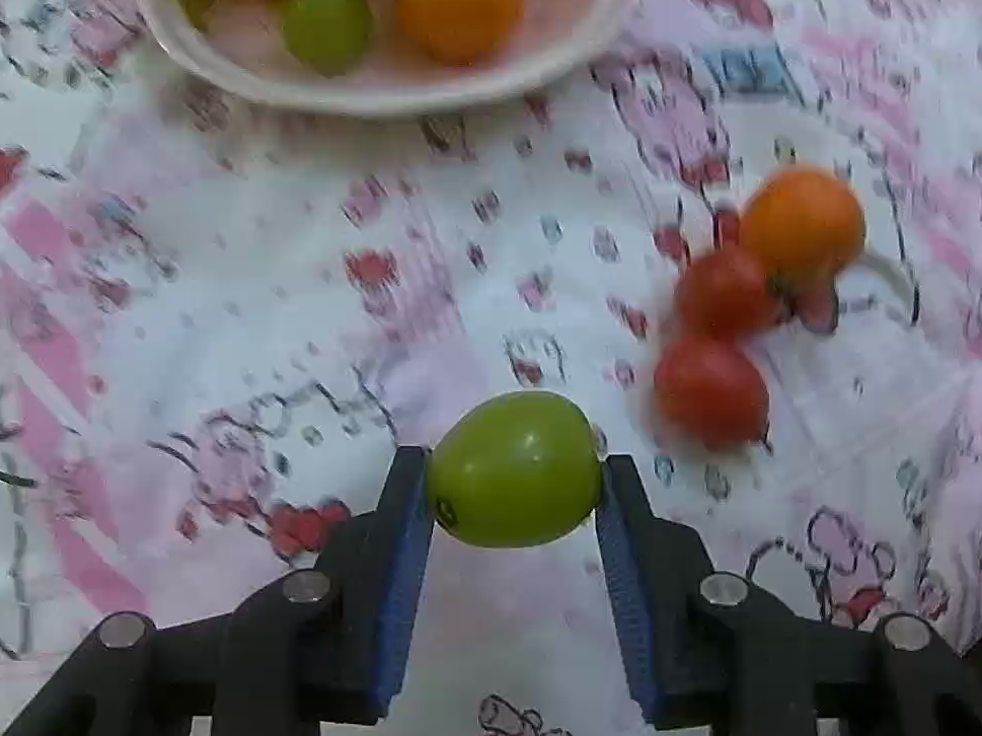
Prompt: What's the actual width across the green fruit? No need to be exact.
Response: 3 centimeters.

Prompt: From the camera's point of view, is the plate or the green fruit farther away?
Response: The plate.

